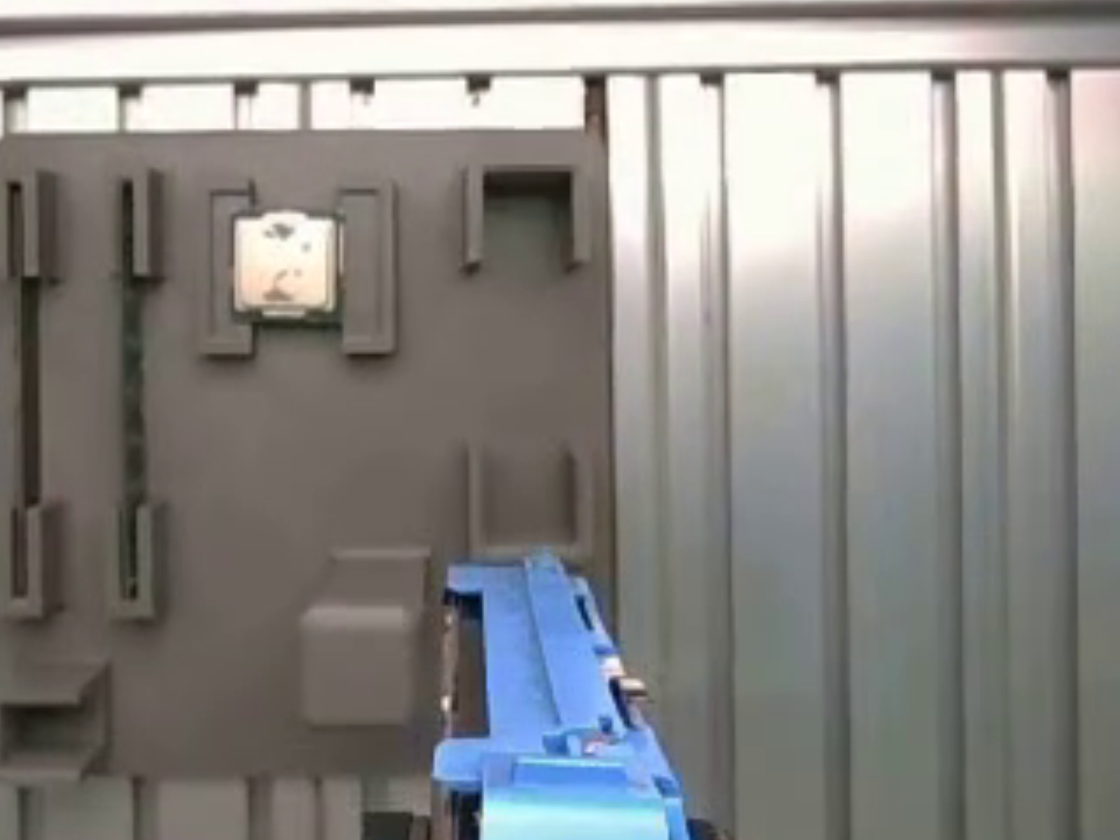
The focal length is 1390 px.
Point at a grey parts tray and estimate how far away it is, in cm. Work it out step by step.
Location: (306, 369)
Opposite edges: (301, 134), (301, 771)
Apparent size = 771 − 134 = 637 px
Actual size ≈ 21.6 cm
Depth = focal length × actual size / apparent size = 1390 × 21.6 / 637 = 47.1 cm
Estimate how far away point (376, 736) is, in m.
0.469
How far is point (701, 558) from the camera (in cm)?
47.7
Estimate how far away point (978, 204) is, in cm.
47.7
